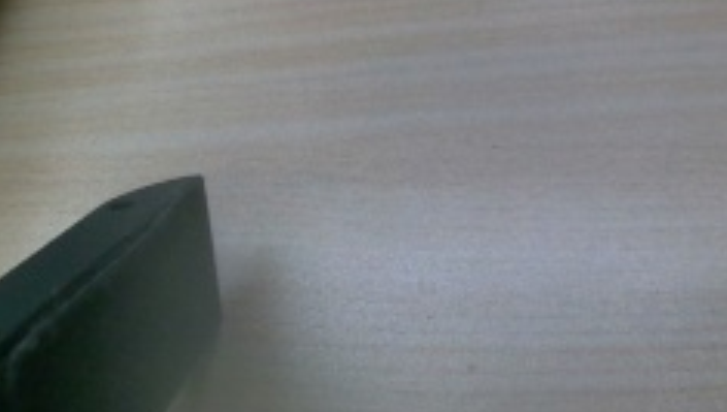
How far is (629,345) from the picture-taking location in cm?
9.2

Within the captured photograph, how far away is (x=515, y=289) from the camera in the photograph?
0.321 feet

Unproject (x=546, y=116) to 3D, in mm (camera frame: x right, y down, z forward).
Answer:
(30, -15, 108)

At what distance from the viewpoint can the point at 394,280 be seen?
10.1cm

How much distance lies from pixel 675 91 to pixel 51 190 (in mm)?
103

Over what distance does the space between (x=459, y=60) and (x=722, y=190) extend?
4.9 cm

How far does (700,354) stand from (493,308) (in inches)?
1.18

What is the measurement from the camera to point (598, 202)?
3.97 inches

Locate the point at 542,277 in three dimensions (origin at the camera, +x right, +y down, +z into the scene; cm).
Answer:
(2.7, 1.1, 9.8)

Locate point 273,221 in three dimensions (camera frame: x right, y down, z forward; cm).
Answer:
(-1.3, 0.2, 10.8)

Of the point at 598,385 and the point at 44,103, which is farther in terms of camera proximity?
the point at 44,103

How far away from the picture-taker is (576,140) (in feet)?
0.35

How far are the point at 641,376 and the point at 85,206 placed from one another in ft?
0.29

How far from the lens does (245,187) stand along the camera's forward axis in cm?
11.1

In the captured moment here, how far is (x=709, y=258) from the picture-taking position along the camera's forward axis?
0.310 ft

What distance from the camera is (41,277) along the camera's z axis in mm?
66

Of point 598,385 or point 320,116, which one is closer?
point 598,385

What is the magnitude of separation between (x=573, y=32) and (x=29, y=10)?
0.10 meters

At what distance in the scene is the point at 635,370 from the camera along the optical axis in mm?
91

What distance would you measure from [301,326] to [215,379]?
13 millimetres

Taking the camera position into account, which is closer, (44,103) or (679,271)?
(679,271)
